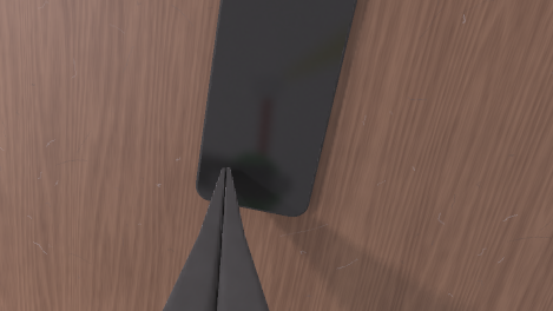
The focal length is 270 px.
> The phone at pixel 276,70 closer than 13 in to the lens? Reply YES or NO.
YES
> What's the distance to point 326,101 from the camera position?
Roughly 167 mm
